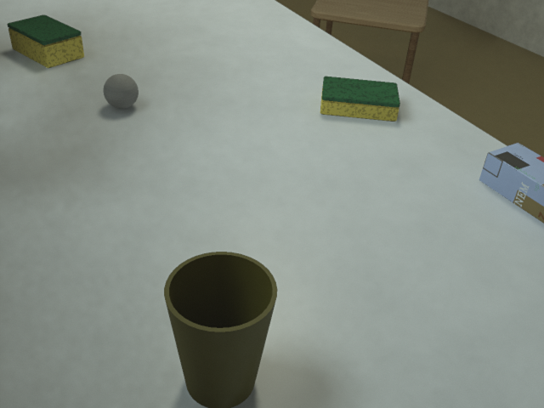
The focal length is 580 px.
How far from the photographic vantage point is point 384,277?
514 millimetres

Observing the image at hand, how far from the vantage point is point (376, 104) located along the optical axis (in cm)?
73.9

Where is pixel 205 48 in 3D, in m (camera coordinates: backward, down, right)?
(-0.914, -0.243, -0.105)

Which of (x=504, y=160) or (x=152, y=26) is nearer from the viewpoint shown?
(x=504, y=160)

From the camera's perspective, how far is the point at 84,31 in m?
0.943

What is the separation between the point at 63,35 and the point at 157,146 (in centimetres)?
28.0

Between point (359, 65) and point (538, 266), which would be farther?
point (359, 65)

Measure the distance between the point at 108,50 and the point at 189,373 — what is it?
25.28 inches

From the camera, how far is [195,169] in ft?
2.086

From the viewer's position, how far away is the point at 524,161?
0.615 metres

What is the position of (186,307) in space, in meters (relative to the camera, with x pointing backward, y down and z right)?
(-0.395, 0.070, -0.058)

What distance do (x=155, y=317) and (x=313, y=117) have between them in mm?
379

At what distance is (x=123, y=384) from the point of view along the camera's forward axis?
41.0cm

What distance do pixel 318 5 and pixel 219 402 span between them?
211.9 cm

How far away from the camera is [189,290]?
1.287 ft

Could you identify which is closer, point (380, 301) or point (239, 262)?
point (239, 262)

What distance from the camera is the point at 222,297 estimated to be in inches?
16.06
